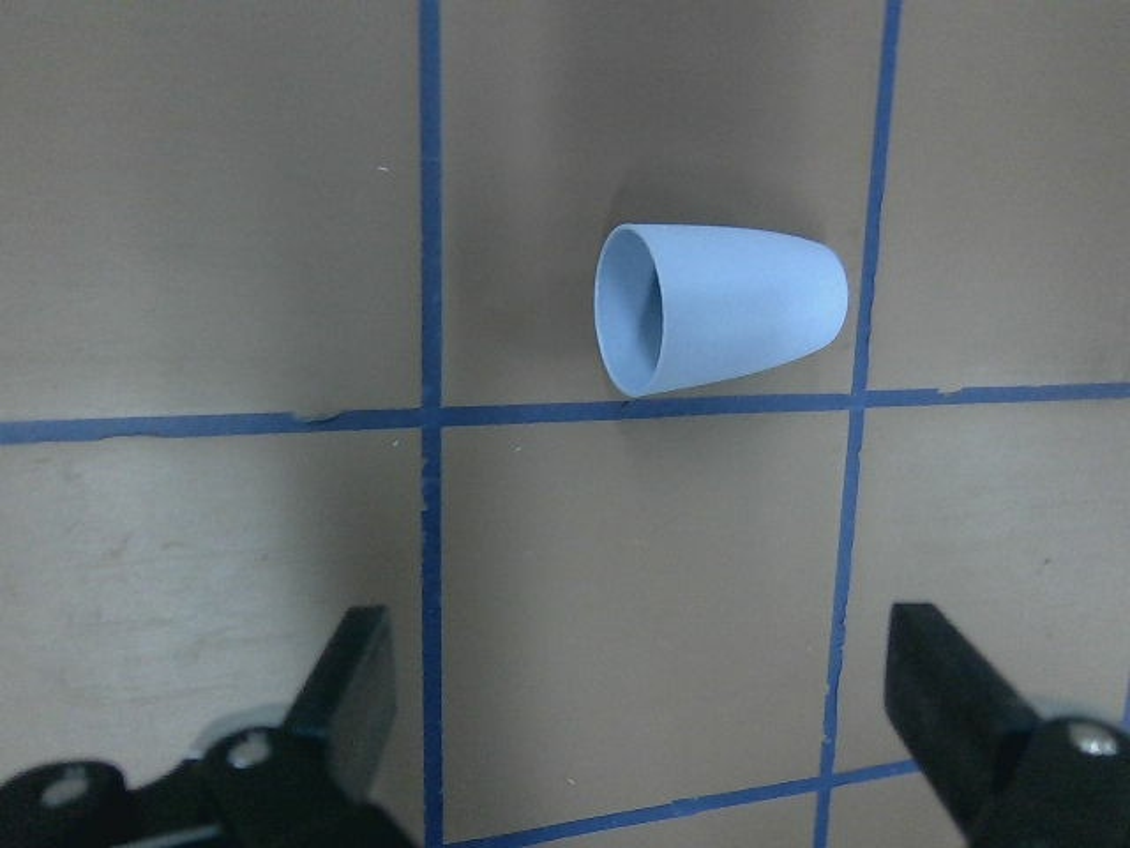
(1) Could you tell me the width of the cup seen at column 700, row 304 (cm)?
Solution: 6.9 centimeters.
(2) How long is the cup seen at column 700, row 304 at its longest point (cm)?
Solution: 12.0 centimeters.
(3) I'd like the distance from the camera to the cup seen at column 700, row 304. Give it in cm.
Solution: 35.5 centimeters.
